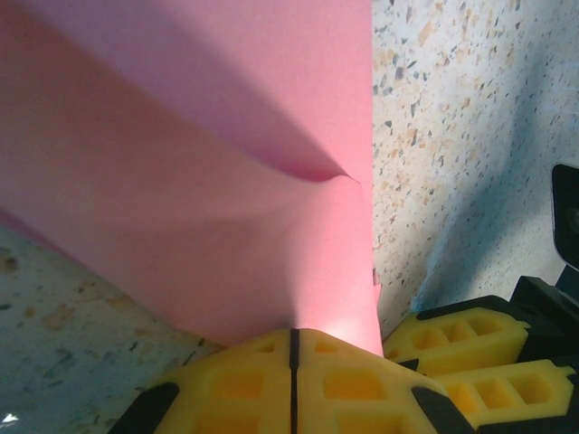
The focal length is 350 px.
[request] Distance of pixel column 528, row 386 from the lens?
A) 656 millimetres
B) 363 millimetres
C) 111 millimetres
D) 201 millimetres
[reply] C
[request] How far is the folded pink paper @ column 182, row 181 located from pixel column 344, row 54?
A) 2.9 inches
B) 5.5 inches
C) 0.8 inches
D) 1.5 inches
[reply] D
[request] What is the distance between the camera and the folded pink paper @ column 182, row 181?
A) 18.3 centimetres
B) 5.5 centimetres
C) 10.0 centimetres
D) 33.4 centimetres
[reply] B
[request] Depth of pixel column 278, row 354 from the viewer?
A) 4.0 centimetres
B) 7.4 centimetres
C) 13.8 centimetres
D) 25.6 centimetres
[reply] B
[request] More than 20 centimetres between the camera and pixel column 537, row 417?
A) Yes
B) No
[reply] B
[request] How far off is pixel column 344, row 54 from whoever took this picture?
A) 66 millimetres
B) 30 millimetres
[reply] A
